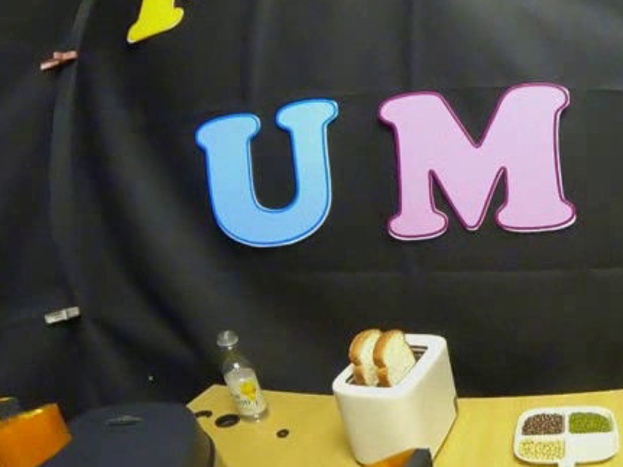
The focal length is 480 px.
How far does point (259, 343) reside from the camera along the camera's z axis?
1.029 m

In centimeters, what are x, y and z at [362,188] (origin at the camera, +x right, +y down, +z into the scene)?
(9.7, -9.7, 90.8)

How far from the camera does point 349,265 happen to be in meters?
0.934

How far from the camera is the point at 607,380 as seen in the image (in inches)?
30.27

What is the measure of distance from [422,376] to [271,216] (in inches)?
19.80

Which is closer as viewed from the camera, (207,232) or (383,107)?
(383,107)

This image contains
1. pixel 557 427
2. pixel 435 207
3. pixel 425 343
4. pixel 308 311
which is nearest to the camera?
pixel 557 427

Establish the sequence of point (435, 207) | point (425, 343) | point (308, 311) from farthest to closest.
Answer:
point (308, 311) → point (435, 207) → point (425, 343)

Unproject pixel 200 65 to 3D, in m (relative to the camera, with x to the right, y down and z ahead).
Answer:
(-0.296, -0.407, 0.986)

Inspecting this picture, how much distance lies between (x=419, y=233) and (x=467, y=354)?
29.3 centimetres

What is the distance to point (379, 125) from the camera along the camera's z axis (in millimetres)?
888

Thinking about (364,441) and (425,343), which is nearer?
(364,441)

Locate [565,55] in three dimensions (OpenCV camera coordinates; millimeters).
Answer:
(452, -405, 745)

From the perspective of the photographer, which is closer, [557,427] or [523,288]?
[557,427]

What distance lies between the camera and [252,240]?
99.4 cm

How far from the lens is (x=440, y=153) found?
33.09 inches

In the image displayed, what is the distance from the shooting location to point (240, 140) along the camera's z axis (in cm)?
97.8

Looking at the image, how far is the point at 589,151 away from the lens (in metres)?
0.744

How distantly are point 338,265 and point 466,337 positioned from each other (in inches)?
11.88

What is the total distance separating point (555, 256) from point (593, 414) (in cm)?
35.0

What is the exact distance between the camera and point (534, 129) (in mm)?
777

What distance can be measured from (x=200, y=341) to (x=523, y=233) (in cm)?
77.6

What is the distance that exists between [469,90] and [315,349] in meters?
0.676
